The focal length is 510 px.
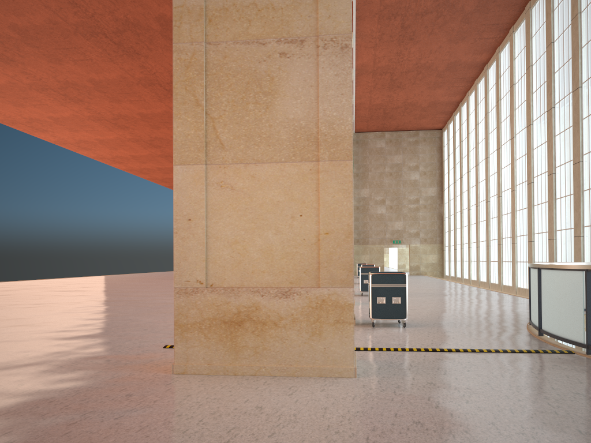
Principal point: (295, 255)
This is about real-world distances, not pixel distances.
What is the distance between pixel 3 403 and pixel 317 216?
207 inches

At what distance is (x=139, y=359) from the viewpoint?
9869 millimetres

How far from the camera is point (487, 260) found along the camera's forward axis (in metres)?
40.7

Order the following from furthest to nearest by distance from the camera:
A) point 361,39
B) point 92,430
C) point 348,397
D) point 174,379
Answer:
point 361,39 → point 174,379 → point 348,397 → point 92,430

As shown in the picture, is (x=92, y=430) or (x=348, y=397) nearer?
(x=92, y=430)

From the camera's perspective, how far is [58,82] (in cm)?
4385

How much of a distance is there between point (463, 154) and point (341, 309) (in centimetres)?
4557

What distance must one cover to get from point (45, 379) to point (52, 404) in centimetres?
166

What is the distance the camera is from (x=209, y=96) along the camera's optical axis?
8.61m

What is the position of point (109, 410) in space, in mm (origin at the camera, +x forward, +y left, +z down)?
(6516, 2367, 1984)

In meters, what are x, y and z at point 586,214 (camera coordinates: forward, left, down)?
(23.70, -13.48, -1.89)

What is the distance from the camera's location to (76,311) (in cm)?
1962

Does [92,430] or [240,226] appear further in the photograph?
[240,226]

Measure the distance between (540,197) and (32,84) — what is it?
41.5 metres

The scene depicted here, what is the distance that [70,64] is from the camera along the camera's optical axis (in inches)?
1571

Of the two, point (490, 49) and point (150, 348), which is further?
point (490, 49)

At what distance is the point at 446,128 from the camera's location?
58339mm

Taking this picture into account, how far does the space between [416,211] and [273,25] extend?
5467 cm

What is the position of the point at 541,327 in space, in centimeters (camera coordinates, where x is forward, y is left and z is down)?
(1237, -595, 175)

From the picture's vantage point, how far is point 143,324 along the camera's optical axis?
15.4m

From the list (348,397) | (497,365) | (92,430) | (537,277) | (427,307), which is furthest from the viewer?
(427,307)

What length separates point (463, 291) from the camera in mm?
29983

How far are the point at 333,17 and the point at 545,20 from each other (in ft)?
85.0
